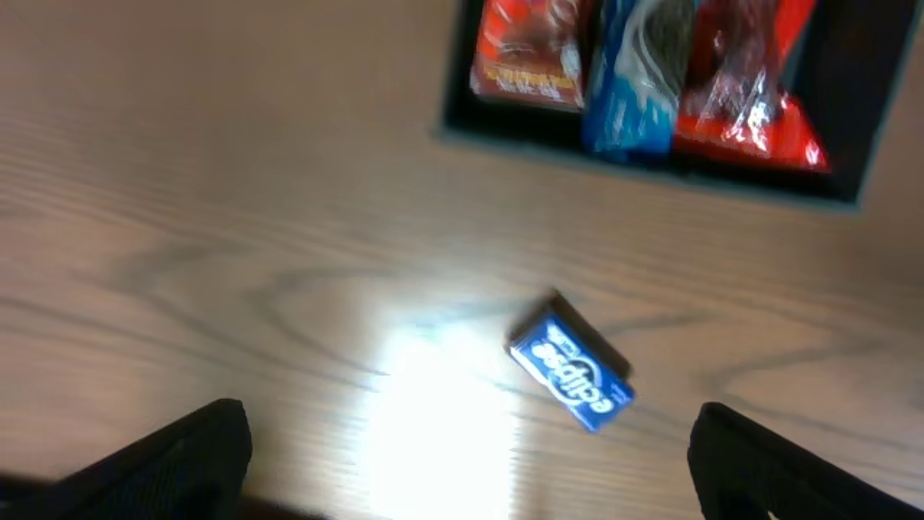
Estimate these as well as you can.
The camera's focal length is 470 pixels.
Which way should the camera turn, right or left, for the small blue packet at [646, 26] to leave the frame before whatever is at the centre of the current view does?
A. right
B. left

B

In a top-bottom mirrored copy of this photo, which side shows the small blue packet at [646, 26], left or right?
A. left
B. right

B

